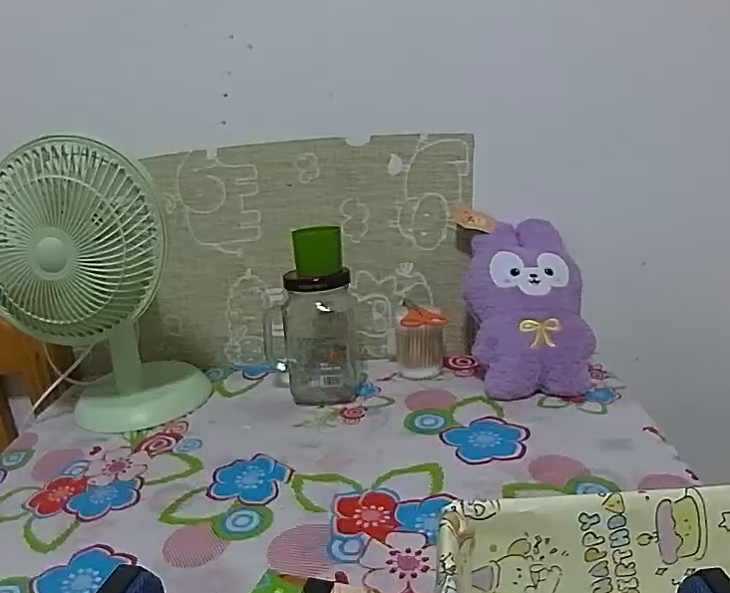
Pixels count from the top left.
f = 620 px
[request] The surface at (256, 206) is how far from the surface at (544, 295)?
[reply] 369 millimeters
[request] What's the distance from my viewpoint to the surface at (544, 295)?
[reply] 661 millimeters
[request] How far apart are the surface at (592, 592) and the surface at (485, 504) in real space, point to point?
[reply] 87 millimeters
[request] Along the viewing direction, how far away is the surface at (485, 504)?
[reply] 291 millimeters
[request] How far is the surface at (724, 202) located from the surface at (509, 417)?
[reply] 450 millimeters
